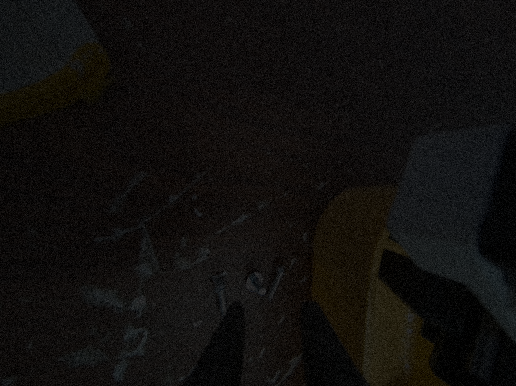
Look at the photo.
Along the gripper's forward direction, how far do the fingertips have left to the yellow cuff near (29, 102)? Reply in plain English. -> Something like 1.2 in.
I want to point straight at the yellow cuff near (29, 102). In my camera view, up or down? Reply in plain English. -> In the picture, up.
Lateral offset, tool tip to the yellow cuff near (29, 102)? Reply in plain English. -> Estimate: 3.8 in to the left.
